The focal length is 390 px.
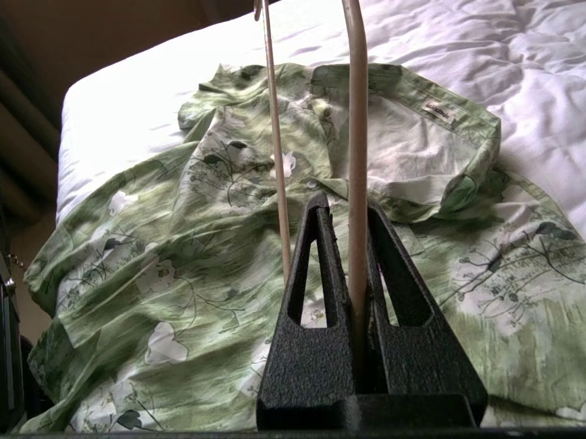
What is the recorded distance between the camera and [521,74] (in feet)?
1.808

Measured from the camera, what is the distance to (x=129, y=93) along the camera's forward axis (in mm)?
750

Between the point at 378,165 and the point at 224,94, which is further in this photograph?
the point at 224,94

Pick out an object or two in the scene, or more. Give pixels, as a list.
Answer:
- hanger (358, 153)

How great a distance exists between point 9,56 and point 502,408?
1.615 meters

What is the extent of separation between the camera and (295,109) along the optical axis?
587mm

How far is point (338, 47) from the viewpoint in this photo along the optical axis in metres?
0.696

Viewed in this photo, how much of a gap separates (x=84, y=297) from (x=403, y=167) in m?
0.391

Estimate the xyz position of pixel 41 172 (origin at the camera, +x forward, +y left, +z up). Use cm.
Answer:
(147.9, 92.4, 17.2)

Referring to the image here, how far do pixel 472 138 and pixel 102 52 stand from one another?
4.774 feet

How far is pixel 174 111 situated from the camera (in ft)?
2.215

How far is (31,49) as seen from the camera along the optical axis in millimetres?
1336

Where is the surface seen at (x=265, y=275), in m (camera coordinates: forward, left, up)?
(0.424, 0.029, -0.060)

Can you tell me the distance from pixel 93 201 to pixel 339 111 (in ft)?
1.186

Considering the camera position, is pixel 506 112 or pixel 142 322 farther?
pixel 506 112

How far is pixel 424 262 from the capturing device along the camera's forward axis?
398 mm

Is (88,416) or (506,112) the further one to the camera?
(506,112)

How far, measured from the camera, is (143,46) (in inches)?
61.11
